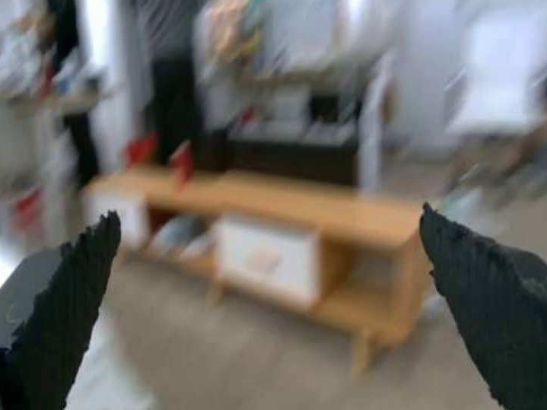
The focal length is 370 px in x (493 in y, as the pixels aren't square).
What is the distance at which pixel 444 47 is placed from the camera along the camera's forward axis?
3.606 metres

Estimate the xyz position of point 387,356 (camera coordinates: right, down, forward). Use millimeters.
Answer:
(434, 437, 1440)

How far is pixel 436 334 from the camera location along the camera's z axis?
1.556m

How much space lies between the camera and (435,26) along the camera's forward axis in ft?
11.886

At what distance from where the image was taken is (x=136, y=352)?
1.517 m

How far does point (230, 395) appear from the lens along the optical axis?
4.189 ft

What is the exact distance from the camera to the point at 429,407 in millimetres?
1206

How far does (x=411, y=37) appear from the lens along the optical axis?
12.282 ft

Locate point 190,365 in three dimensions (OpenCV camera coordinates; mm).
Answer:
(-332, 479, 1430)

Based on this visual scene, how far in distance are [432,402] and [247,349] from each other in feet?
2.248

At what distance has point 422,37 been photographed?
3690 mm

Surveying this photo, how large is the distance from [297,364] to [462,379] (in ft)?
1.883

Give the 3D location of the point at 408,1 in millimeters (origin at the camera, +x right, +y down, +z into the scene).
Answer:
(1279, -1458, 3716)

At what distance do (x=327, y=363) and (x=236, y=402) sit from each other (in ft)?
1.237

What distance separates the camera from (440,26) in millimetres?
3601
